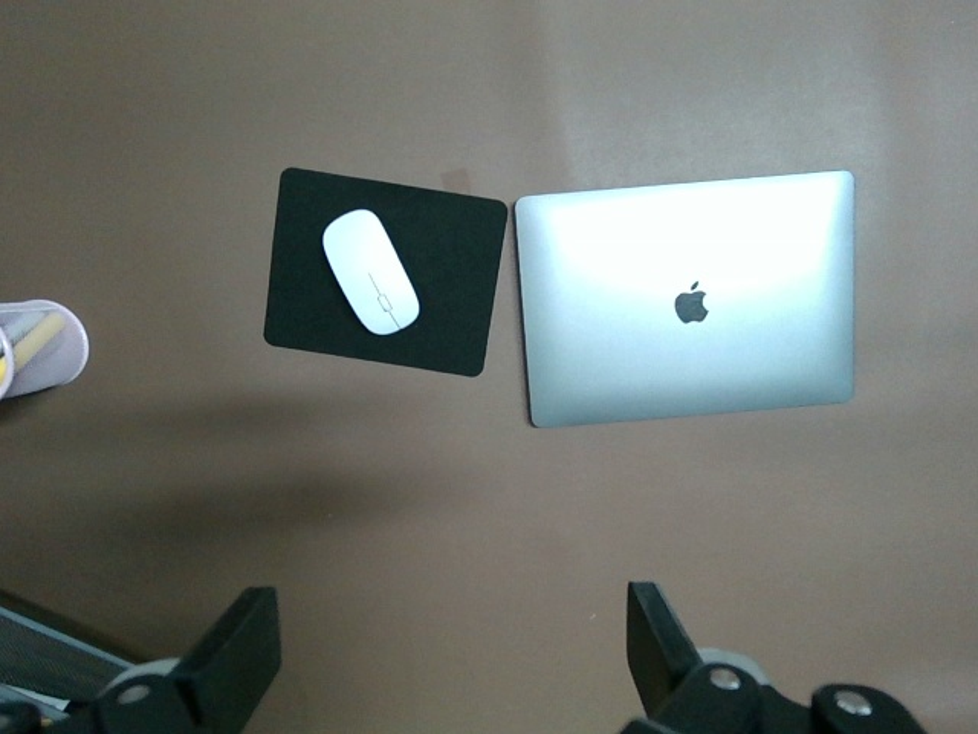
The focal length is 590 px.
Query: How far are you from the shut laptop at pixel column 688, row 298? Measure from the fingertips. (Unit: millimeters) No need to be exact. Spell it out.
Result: four hundred thirty-eight millimetres
